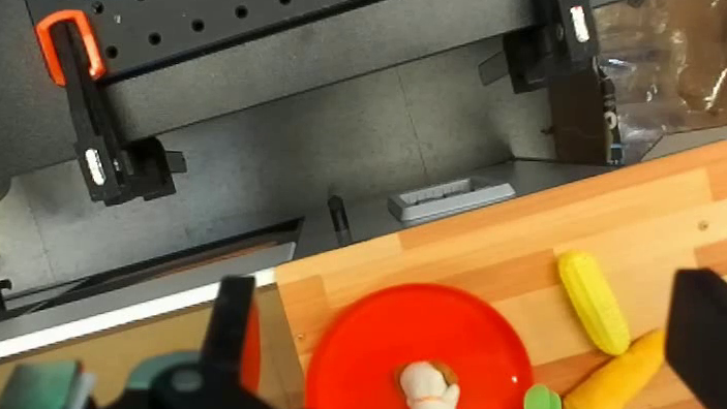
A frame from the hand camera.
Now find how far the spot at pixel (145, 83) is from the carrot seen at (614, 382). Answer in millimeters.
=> Just about 422 mm.
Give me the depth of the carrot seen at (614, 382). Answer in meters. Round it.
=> Somewhere near 0.61 m.
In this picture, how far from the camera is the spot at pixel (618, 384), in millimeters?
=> It's roughly 605 mm from the lens.
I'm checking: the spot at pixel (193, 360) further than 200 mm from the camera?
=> nope
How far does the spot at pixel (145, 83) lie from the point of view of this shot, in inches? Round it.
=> The depth is 19 in.
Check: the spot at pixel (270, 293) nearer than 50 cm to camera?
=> nope
